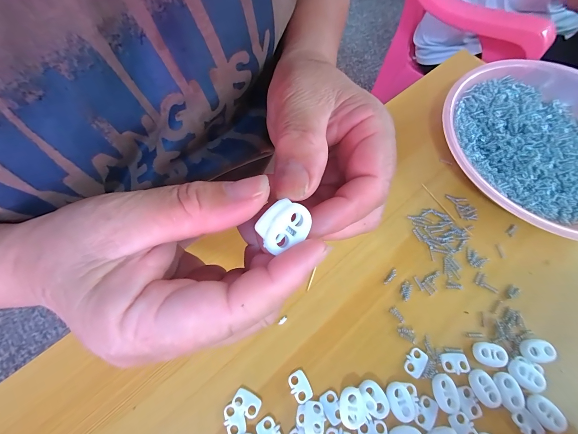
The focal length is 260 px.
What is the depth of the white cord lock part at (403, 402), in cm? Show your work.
Endpoints: (394, 381), (408, 422)
True span ≈ 2.8 cm
Span in pixels = √((408 - 394)² + (422 - 381)²) = 43 px
Depth = focal length · true span / span in pixels = 260 · 2.8 / 43 = 16.9 cm
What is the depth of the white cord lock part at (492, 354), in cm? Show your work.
Endpoints: (472, 351), (508, 358)
True span ≈ 2.6 cm
Span in pixels = √((508 - 472)² + (358 - 351)²) = 37 px
Depth = focal length · true span / span in pixels = 260 · 2.6 / 37 = 18.3 cm
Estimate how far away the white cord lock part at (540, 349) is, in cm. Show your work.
Endpoints: (519, 351), (556, 351)
True span ≈ 2.6 cm
Span in pixels = 556 - 519 = 37 px
Depth = focal length · true span / span in pixels = 260 · 2.6 / 37 = 18.3 cm
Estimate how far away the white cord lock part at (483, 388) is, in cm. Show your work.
Endpoints: (473, 370), (496, 407)
True span ≈ 3.0 cm
Span in pixels = √((496 - 473)² + (407 - 370)²) = 44 px
Depth = focal length · true span / span in pixels = 260 · 3.0 / 44 = 17.7 cm
